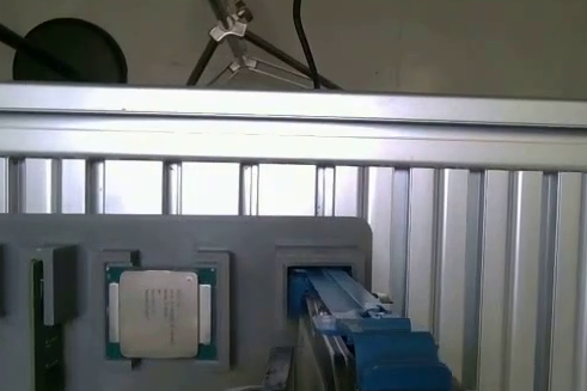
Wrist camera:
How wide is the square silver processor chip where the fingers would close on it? 3.8 cm.
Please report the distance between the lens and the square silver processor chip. 22.9 cm.
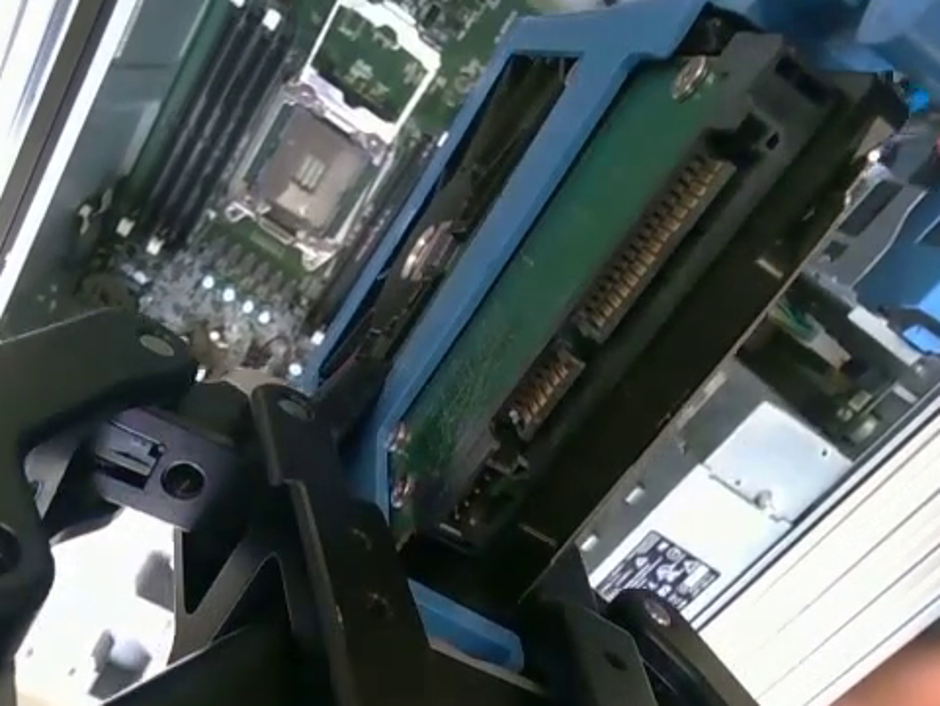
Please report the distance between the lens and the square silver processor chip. 48.0 cm.
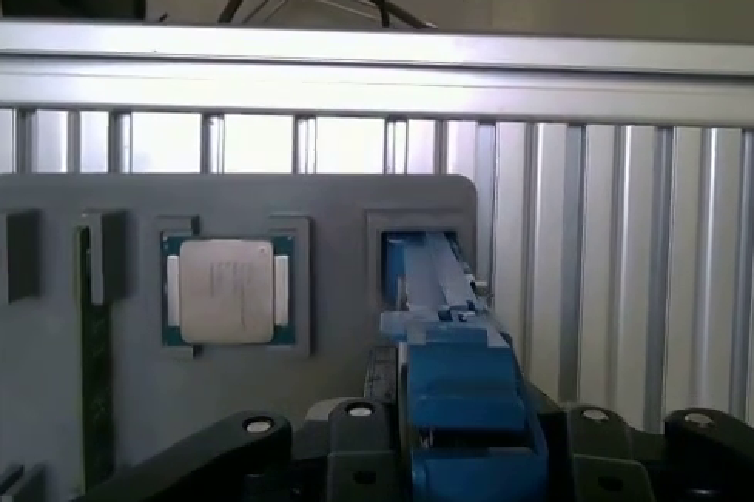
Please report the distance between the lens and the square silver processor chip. 23.7 cm.
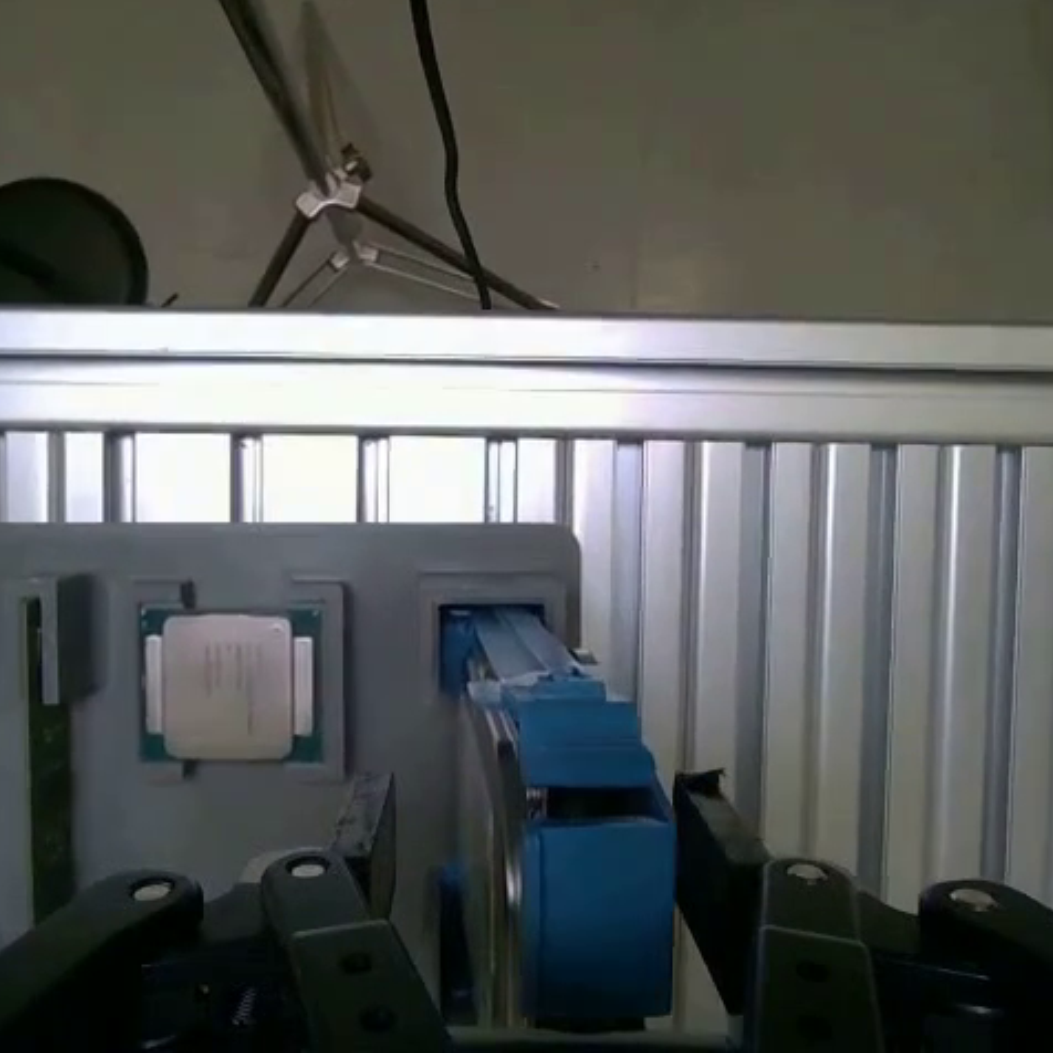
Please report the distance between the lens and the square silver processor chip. 25.6 cm.
